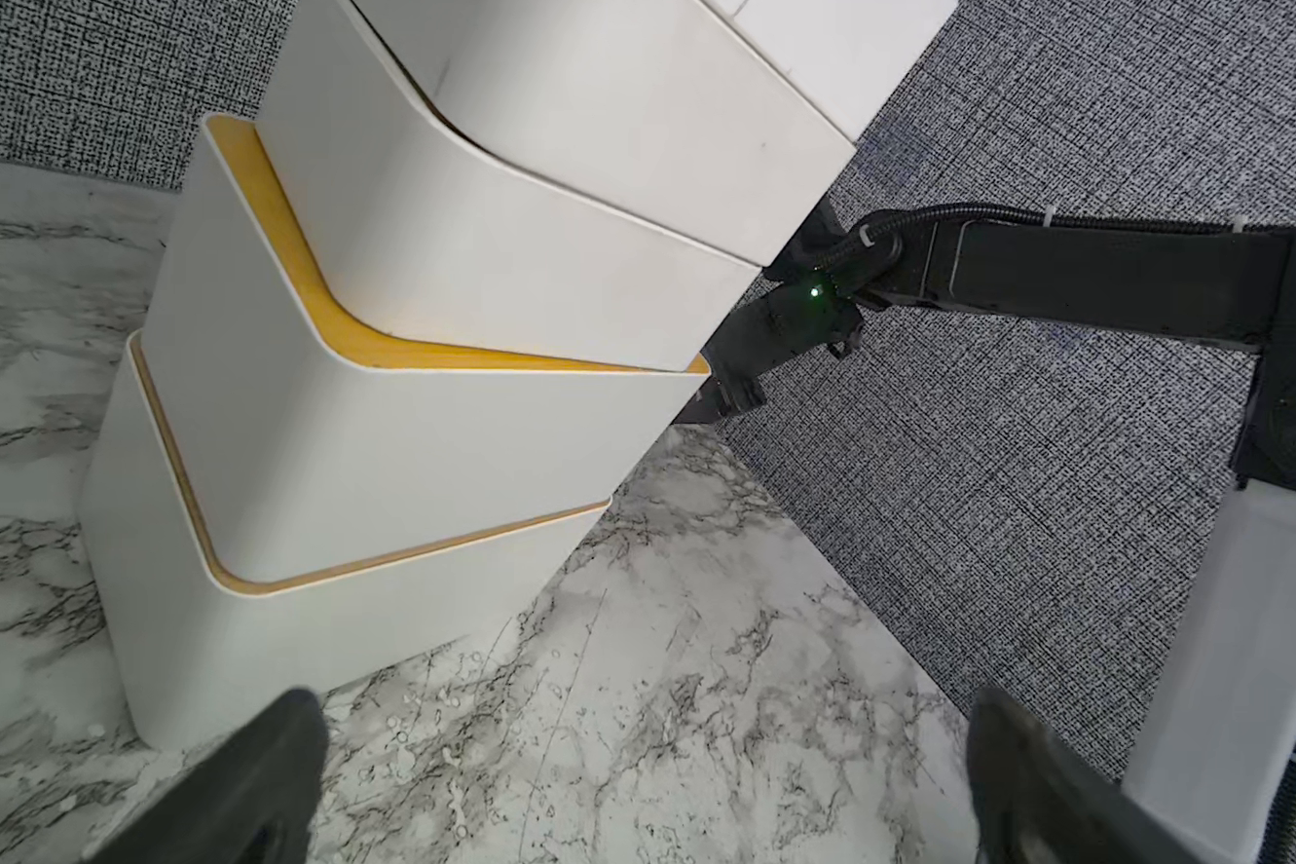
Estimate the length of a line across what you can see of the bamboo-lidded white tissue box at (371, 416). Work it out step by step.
True size: about 18.4 cm
Edges: (152, 303), (558, 513)
Size in pixels = sqrt((558 - 152)^2 + (513 - 303)^2) = 457 px
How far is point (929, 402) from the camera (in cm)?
71.4
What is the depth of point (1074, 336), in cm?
64.3
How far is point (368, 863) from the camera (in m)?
0.26
